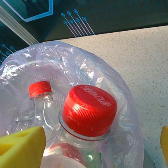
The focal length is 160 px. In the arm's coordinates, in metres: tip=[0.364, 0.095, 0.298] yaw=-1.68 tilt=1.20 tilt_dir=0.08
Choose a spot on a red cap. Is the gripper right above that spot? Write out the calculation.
Red cap: at (88, 108)
Spot straight below the gripper: (102, 134)
Offset right in the picture ~ 0.000 m
Offset up in the picture ~ 0.008 m
Picture right, in the arm's axes = (cos(yaw), sin(yaw)) = (cos(-1.68), sin(-1.68)) = (-0.109, -0.994)
Picture up, in the arm's axes = (-sin(yaw), cos(yaw)) = (0.994, -0.109)
Move = offset right * picture right + offset up * picture up = 0.000 * (-0.109, -0.994) + 0.008 * (0.994, -0.109) = (0.008, -0.001) m
Target = tip + move = (0.364, 0.095) + (0.008, -0.001) = (0.372, 0.094) m
Distance to move = sqrt(0.008**2 + (-0.001)**2) = 0.008 m
Lined up (within 0.02 m)? 0.008 < 0.02, so yes
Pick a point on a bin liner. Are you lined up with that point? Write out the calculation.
Bin liner: at (103, 70)
Spot straight below the gripper: (102, 134)
Offset right in the picture ~ 0.004 m
Offset up in the picture ~ 0.046 m
Picture right, in the arm's axes = (cos(yaw), sin(yaw)) = (cos(-1.68), sin(-1.68)) = (-0.109, -0.994)
Picture up, in the arm's axes = (-sin(yaw), cos(yaw)) = (0.994, -0.109)
Move = offset right * picture right + offset up * picture up = 0.004 * (-0.109, -0.994) + 0.046 * (0.994, -0.109) = (0.045, -0.009) m
Target = tip + move = (0.364, 0.095) + (0.045, -0.009) = (0.409, 0.086) m
Distance to move = sqrt(0.045**2 + (-0.009)**2) = 0.046 m
Lined up (within 0.02 m)? 0.046 >= 0.02, so no
